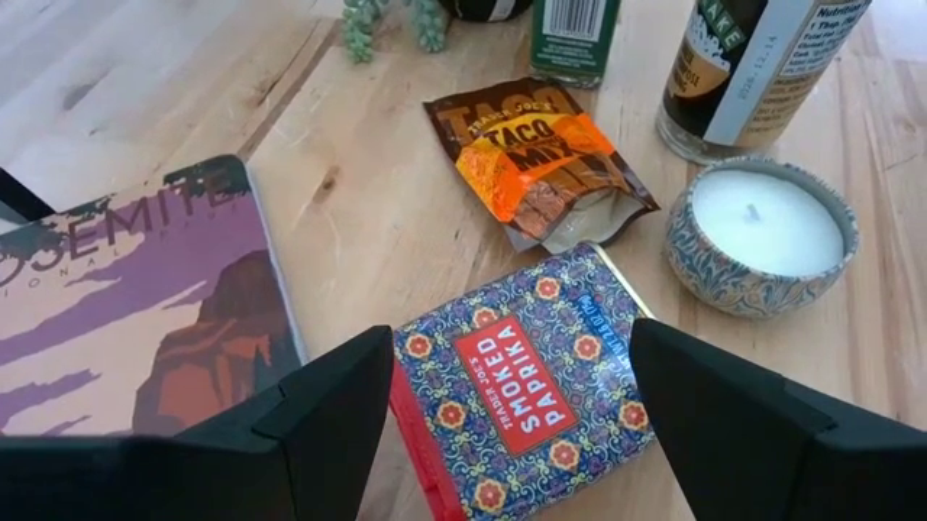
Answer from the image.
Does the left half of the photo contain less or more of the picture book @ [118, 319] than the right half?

More.

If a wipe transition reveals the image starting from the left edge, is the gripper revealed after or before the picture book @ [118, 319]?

After.

